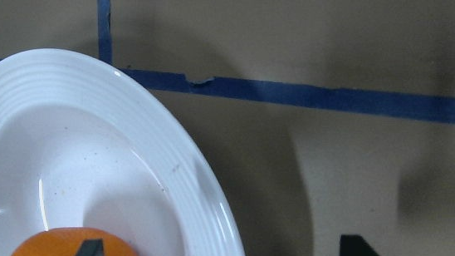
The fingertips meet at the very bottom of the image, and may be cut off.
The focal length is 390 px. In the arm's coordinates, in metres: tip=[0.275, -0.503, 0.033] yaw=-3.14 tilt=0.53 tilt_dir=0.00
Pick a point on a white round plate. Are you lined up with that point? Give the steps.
White round plate: at (65, 144)
Spot straight below the gripper: (222, 242)
Error right in the image ~ -0.118 m
Error up in the image ~ 0.027 m
Image right, in the arm's axes = (cos(yaw), sin(yaw)) = (cos(-3.14), sin(-3.14)) = (-1.000, -0.002)
Image up, in the arm's axes = (-sin(yaw), cos(yaw)) = (0.002, -1.000)
Move = error right * image right + error up * image up = -0.118 * (-1.000, -0.002) + 0.027 * (0.002, -1.000) = (0.118, -0.027) m
Target = tip + move = (0.275, -0.503) + (0.118, -0.027) = (0.393, -0.530) m
Length of the move = sqrt(0.118**2 + (-0.027)**2) = 0.121 m
Lined up (within 0.02 m)? 0.121 >= 0.02, so no
